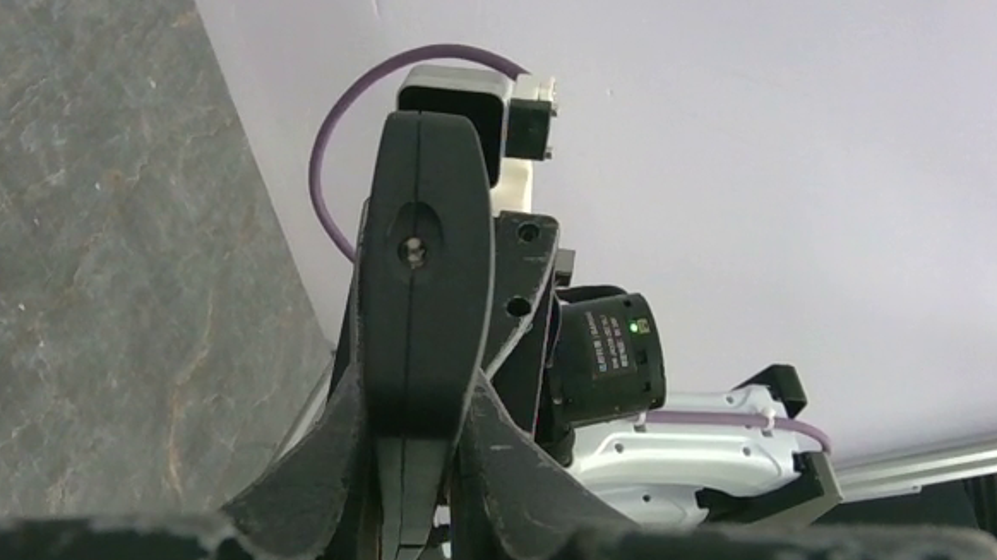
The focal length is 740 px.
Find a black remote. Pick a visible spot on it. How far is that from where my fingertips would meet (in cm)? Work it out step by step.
Where the fingertips would meet: pixel (418, 379), depth ≈ 14.9 cm
Black remote: pixel (430, 268), depth ≈ 9.2 cm
Ahead = object depth - fingertip depth = 9.2 - 14.9 = -5.7 cm
Right of the fingertips ≈ 0.2 cm
Down from the fingertips ≈ -2.1 cm
Total distance = √(ahead² + right² + down²) = √((-5.7)² + 0.2² + (-2.1)²) = 6.1 cm
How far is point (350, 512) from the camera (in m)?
0.079
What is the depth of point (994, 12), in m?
0.673
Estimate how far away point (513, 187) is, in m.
0.294
